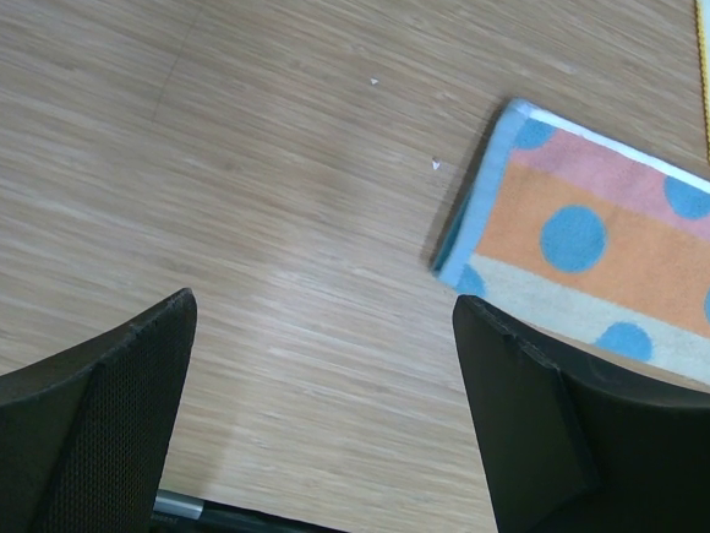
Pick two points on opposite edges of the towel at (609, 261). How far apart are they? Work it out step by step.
Real span: about 13.2 cm
Edges: (576, 338), (654, 158)
Span in pixels = sqrt((654 - 576)^2 + (338 - 158)^2) = 196 px
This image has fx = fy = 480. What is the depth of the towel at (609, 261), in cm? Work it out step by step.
Distance = focal length * real span / span in pixels = 480 * 13.2 / 196 = 32.3 cm
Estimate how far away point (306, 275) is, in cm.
30.4
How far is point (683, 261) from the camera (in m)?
0.33
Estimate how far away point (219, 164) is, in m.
0.28
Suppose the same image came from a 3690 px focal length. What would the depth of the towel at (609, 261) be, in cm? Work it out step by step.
Distance = focal length * real span / span in pixels = 3690 * 13.2 / 196 = 248.5 cm
